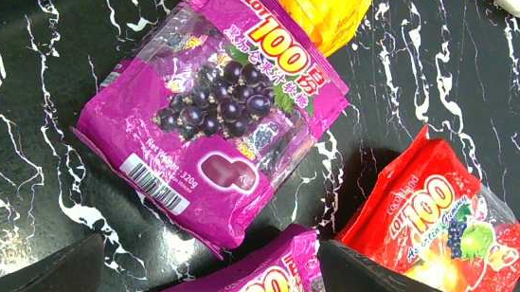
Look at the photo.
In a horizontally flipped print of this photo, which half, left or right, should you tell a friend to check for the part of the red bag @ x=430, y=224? Left.
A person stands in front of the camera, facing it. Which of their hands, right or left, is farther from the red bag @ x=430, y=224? Right.
